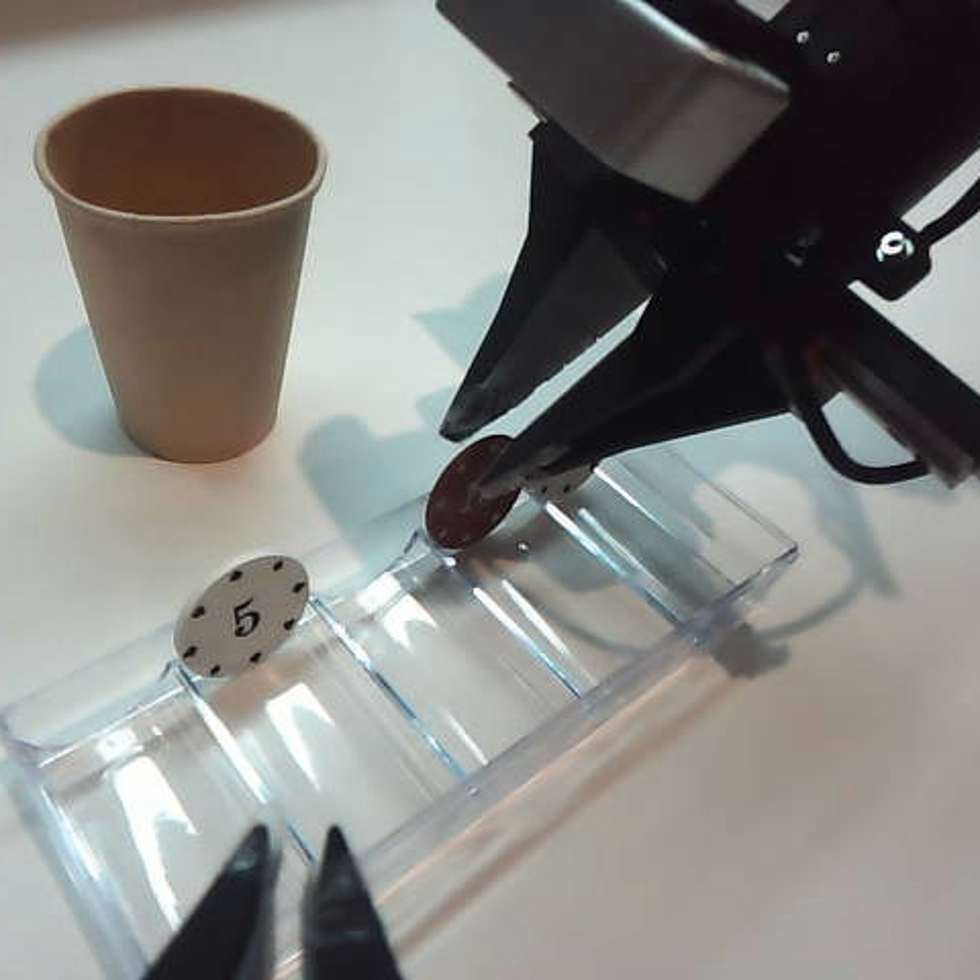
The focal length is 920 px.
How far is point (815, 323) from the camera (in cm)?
20.4
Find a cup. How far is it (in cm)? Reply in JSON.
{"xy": [184, 188], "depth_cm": 28.1}
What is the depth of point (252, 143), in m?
0.272
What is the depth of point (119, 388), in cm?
27.9
